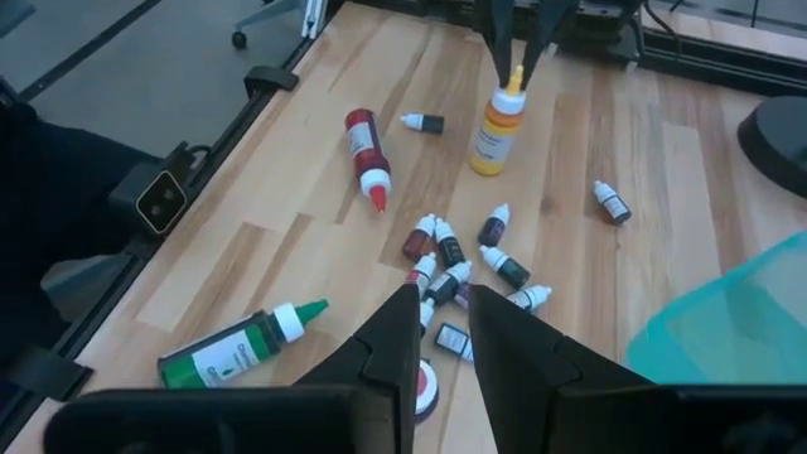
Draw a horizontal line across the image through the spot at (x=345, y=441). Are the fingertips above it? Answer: yes
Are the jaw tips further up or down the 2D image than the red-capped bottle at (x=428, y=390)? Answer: up
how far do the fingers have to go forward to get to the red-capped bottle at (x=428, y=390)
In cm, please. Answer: 7.5
